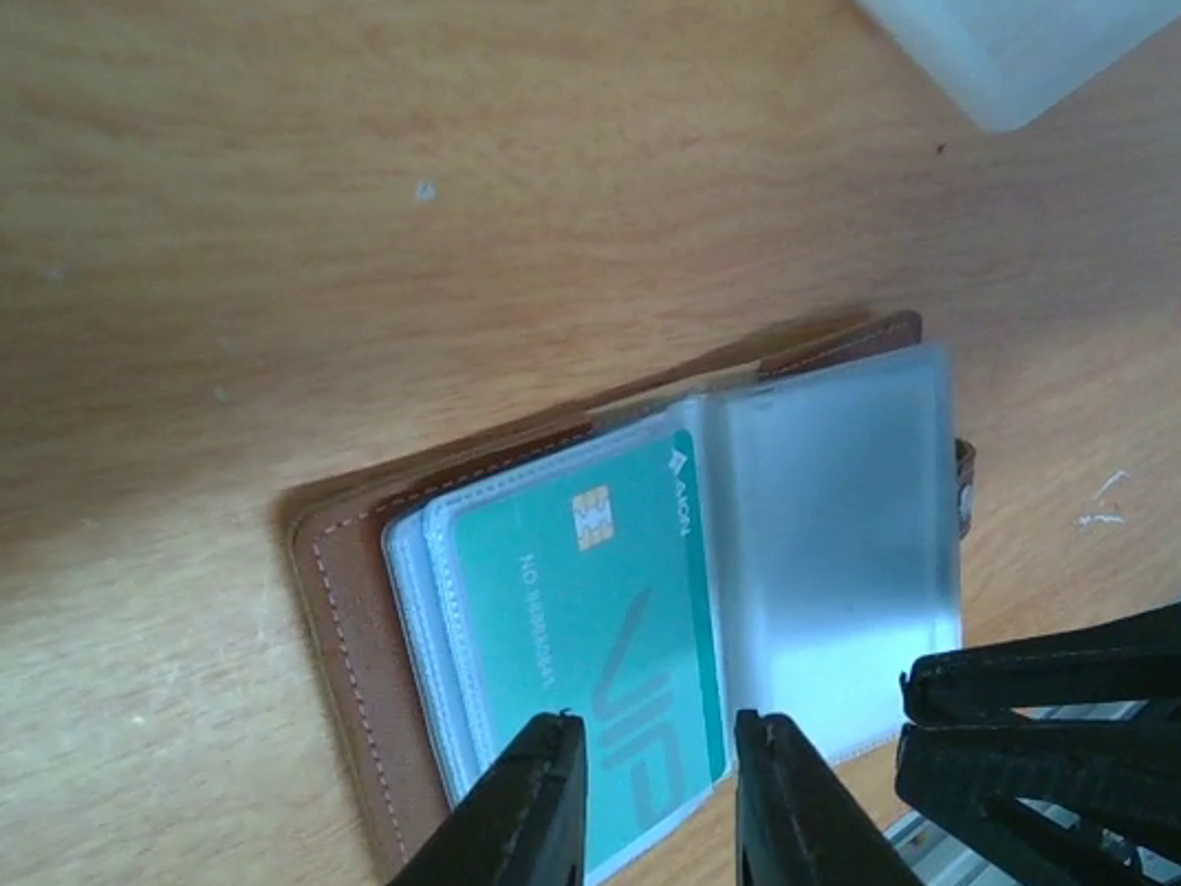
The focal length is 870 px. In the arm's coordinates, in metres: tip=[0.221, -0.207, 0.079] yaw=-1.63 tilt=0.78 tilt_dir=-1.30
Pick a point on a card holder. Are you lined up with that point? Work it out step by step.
Card holder: pixel (342, 516)
Where the gripper would land, going straight down: (408, 600)
Error right in the picture ≈ -0.007 m
Error up in the picture ≈ 0.015 m
Picture right, in the arm's axes = (cos(yaw), sin(yaw)) = (cos(-1.63), sin(-1.63)) = (-0.059, -0.998)
Picture up, in the arm's axes = (-sin(yaw), cos(yaw)) = (0.998, -0.059)
Move = error right · picture right + error up · picture up = -0.007 · (-0.059, -0.998) + 0.015 · (0.998, -0.059) = (0.015, 0.006) m
Target = tip + move = (0.221, -0.207) + (0.015, 0.006) = (0.236, -0.201) m
Distance to move = √(0.015² + 0.006²) = 0.016 m
Lined up (within 0.02 m)? 0.016 < 0.02, so yes
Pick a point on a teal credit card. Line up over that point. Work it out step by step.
Teal credit card: pixel (582, 569)
Where the gripper would land, going straight down: (408, 600)
Error right in the picture ≈ 0.034 m
Error up in the picture ≈ -0.002 m
Picture right, in the arm's axes = (cos(yaw), sin(yaw)) = (cos(-1.63), sin(-1.63)) = (-0.059, -0.998)
Picture up, in the arm's axes = (-sin(yaw), cos(yaw)) = (0.998, -0.059)
Move = error right · picture right + error up · picture up = 0.034 · (-0.059, -0.998) + (-0.002) · (0.998, -0.059) = (-0.004, -0.034) m
Target = tip + move = (0.221, -0.207) + (-0.004, -0.034) = (0.217, -0.241) m
Distance to move = √((-0.004)² + (-0.034)²) = 0.034 m
Already lined up (within 0.02 m)? 0.034 ≥ 0.02, so no
